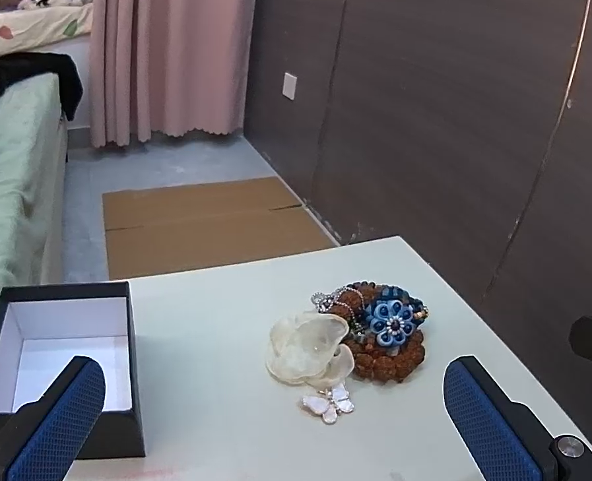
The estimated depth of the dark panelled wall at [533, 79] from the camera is 23.7 in.
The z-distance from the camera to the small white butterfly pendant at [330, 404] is 11.5 in.
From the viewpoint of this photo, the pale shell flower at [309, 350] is 12.5 in away.
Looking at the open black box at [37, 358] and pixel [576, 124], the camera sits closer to the open black box at [37, 358].
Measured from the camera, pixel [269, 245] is 47.9 in away.
